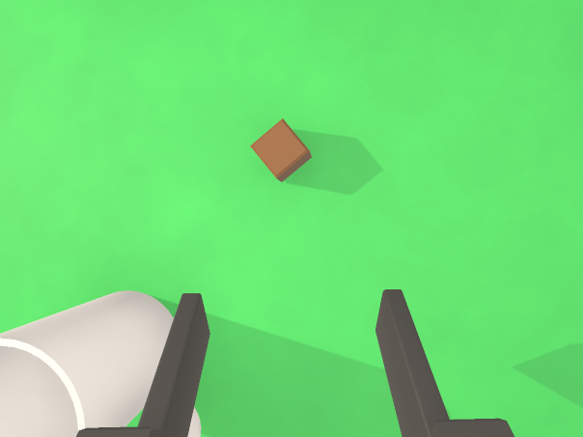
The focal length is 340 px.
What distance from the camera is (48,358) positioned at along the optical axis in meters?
0.136

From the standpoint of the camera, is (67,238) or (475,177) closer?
(475,177)

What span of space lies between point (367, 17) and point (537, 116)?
4.51 inches

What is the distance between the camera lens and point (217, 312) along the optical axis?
217 millimetres

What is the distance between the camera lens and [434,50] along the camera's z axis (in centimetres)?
20.0

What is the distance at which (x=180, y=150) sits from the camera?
0.717 ft

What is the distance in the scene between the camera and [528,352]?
19.7 centimetres

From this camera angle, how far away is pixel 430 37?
0.658 feet

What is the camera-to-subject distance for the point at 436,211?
201 millimetres

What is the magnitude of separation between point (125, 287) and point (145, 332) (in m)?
0.047

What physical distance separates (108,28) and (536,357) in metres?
0.332

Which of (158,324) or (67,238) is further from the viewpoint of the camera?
(67,238)

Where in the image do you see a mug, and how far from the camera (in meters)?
(89, 363), 0.147 meters

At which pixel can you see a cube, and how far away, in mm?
(281, 150), 187 mm

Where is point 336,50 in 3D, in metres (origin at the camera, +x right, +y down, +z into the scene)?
(0.027, -0.102, 0.207)

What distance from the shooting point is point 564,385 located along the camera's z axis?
0.639 feet

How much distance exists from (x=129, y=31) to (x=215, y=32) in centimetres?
5.7

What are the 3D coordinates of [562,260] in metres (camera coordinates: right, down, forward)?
(0.155, 0.024, 0.194)
